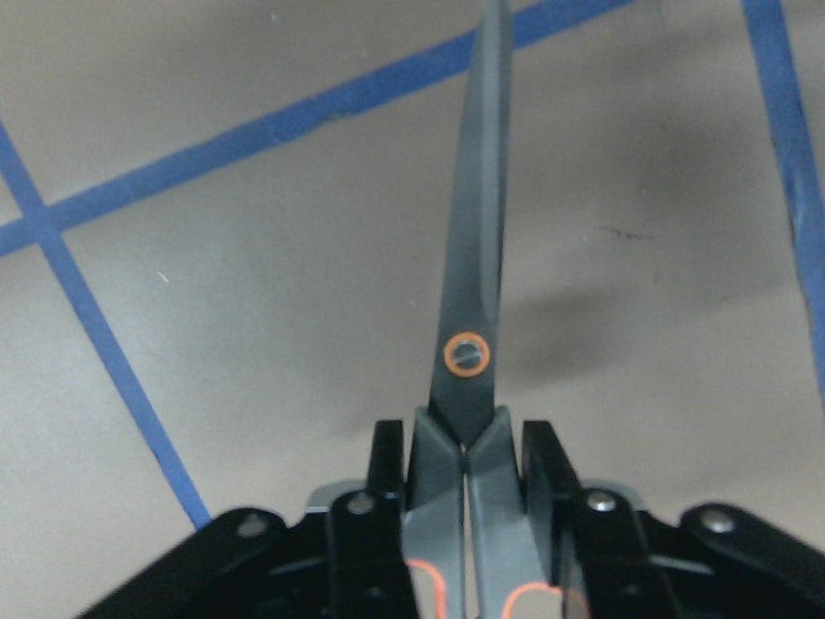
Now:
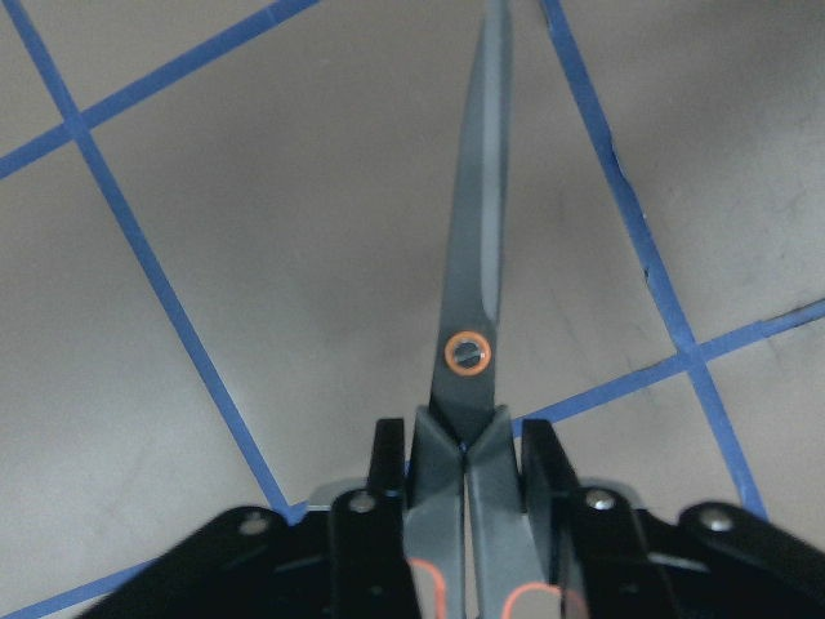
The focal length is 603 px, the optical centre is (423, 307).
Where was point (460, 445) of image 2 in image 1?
moved
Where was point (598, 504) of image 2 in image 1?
on the gripper
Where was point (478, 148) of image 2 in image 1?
moved
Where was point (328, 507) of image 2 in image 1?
on the gripper
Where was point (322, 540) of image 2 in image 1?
on the gripper
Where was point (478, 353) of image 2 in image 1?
moved
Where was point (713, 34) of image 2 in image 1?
out of view
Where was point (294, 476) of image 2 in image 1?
[44, 137]
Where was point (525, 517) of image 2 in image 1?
moved
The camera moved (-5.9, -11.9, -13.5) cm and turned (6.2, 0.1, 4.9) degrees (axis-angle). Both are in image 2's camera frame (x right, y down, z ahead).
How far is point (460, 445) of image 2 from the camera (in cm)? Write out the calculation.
Same point in image 1: it moved, so can't triangulate
Depth by eye ≈ 14.3 cm
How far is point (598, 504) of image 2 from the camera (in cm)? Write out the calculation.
Same point in image 1: it moves with the camera, so can't triangulate
Depth by eye ≈ 10.5 cm
